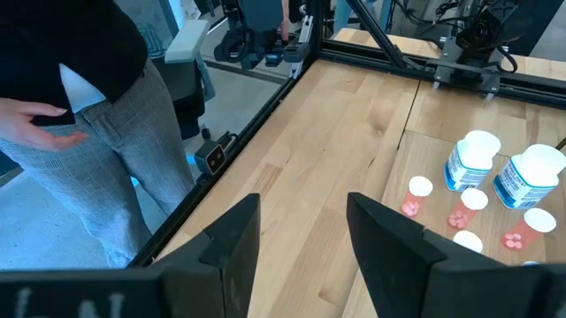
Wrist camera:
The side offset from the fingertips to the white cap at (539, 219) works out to 10.8 inches to the right.
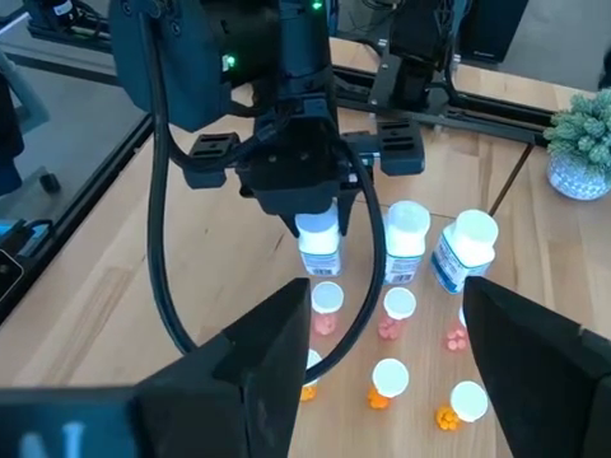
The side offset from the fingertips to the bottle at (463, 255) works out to 3.4 inches to the right.
